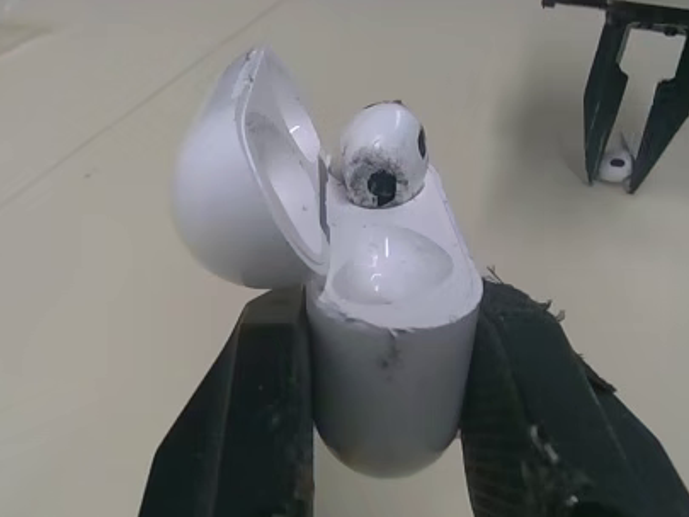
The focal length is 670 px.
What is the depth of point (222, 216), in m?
0.078
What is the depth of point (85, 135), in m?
0.374
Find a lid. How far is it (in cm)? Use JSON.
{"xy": [249, 194], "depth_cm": 7.6}
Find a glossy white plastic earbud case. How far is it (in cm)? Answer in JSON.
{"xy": [392, 288], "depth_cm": 7.5}
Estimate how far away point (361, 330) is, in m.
0.072
